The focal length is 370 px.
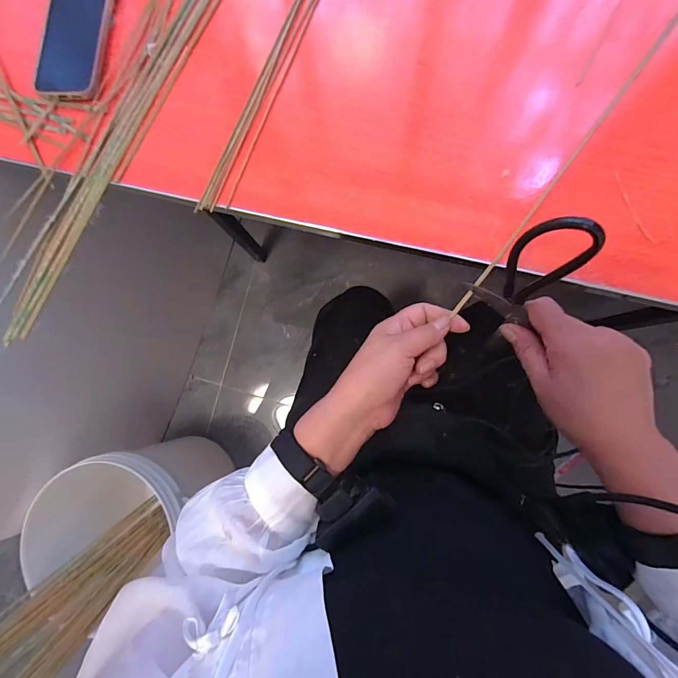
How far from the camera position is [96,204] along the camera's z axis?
0.380 meters

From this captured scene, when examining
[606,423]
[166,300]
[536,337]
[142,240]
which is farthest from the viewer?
[166,300]

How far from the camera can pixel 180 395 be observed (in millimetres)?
1053

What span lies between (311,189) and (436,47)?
0.187m

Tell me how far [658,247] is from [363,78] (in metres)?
0.316

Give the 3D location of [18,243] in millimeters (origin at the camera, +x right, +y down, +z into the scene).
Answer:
(-344, -103, 372)

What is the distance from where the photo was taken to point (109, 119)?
383mm

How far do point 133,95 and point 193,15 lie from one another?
0.110 meters

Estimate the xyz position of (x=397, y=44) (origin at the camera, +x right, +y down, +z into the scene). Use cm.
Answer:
(5.6, -29.7, 37.0)

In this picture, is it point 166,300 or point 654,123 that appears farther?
point 166,300

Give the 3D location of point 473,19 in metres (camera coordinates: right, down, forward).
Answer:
(0.130, -0.315, 0.368)

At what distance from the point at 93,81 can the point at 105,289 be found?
452mm

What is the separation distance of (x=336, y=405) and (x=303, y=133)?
0.904 feet

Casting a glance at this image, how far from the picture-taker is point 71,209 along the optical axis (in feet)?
1.238

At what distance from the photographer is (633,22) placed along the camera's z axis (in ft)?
1.159

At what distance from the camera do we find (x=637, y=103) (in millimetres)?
343

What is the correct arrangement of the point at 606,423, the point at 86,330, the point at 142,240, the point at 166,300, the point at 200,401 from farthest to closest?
the point at 200,401 → the point at 166,300 → the point at 142,240 → the point at 86,330 → the point at 606,423

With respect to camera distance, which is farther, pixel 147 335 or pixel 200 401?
pixel 200 401

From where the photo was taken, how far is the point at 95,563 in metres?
0.737

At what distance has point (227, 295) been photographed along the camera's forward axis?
109.6cm

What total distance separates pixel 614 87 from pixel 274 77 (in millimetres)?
319

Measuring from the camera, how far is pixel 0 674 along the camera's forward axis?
588 millimetres

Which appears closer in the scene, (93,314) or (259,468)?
(259,468)
